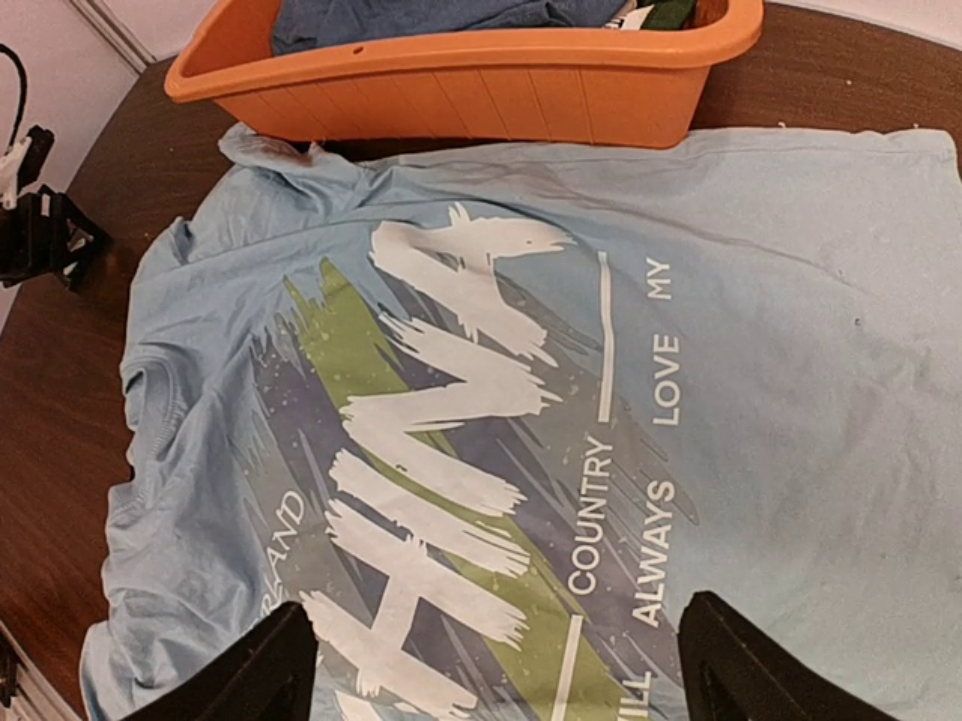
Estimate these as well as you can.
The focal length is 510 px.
**Can you tell me whether the T-shirt at (489, 401) is more than 20 centimeters from the gripper's fingertips in a straight line? Answer yes or no.**
No.

**Horizontally, is the gripper to the left or right of the orange bin at (552, 83) in the frame?**
left

**In the displayed image, does the orange bin at (552, 83) lie down or up relative to the T-shirt at (489, 401)?**
up

